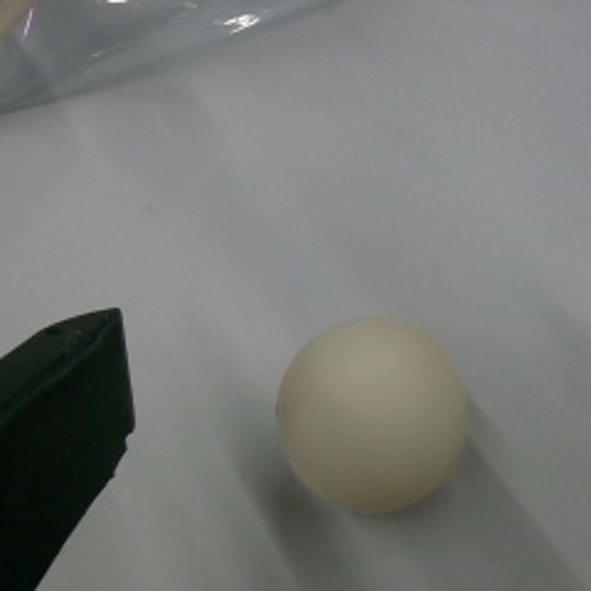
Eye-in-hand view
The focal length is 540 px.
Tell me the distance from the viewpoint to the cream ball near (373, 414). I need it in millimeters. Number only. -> 94
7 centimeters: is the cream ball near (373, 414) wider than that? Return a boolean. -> false
